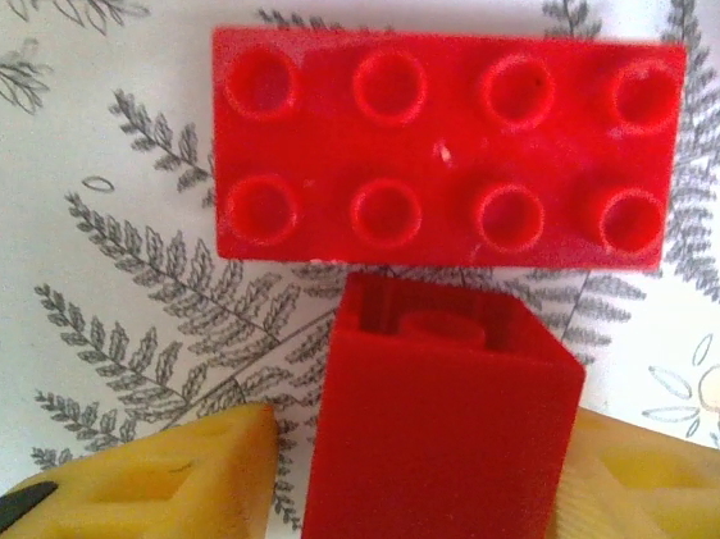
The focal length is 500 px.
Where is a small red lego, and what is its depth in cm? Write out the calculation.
Position in the image: (440, 434)
Opposite edges: (322, 408), (567, 445)
Size in pixels = sqrt((567 - 322)**2 + (445 - 408)**2) = 248 px
True size ~ 3.1 cm
Depth = focal length * true size / size in pixels = 500 * 3.1 / 248 = 6.2 cm
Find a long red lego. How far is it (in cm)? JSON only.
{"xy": [446, 152], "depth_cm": 6.7}
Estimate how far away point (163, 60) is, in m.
0.083
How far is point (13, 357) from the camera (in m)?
0.092
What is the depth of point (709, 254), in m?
0.090
